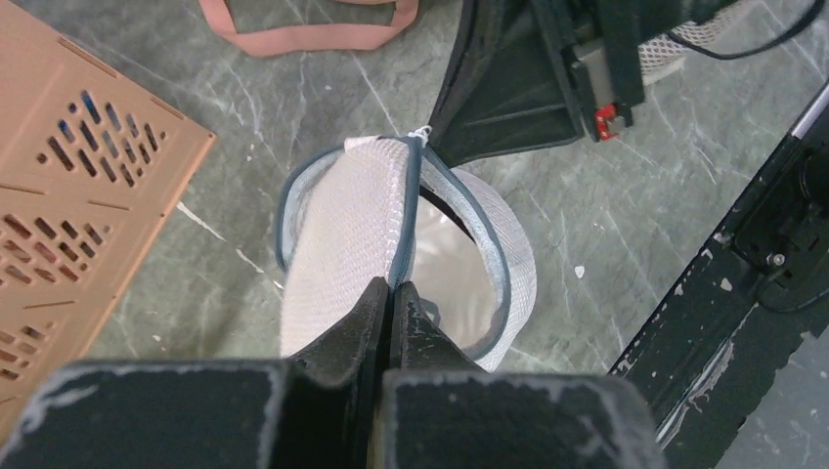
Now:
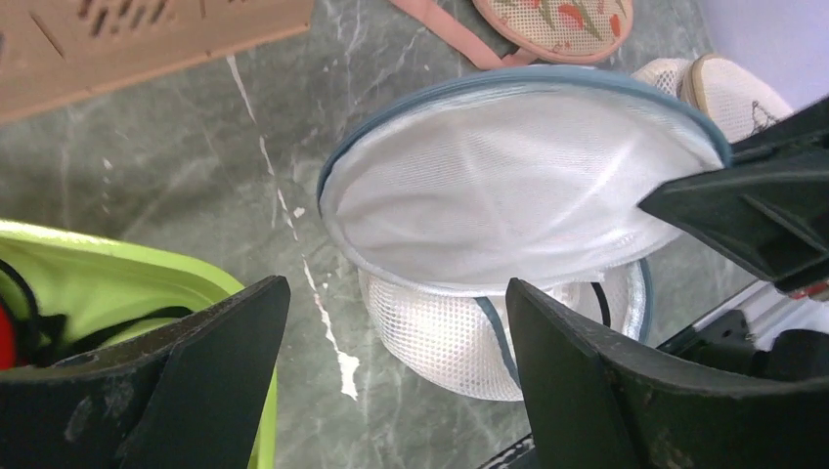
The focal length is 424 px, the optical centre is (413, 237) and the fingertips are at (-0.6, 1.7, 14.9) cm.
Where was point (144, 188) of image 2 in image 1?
[187, 339]
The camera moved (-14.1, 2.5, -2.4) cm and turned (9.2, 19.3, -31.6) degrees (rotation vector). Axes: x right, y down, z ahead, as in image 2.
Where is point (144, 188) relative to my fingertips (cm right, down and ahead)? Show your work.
Match in image 1: (187, 339)
Lens distortion: small
With the camera's turn undone = (187, 339) rotated by (-9.2, -19.3, 31.6) degrees = (-107, 223)
Parallax in x = -107 - 144 = -251 px
Pixels from centre = -107 - 413 = -520 px
Depth = (focal length * move right - pixels from centre * move ahead) / parallax = (424 * (-14.1) - (-520) * (-2.4)) / (-251) = (-5978.4 - 1248) / (-251) = -7226.4 / (-251) = 28.8 cm
Right of the camera ~ -18.5 cm
Down from the camera ~ -3.4 cm
From the fingertips = (right, down, depth) - fingertips = (-18.5, -3.4, 28.8) - (-0.6, 1.7, 14.9) = (-17.9, -5.1, 13.9) cm
Between the fingers? no
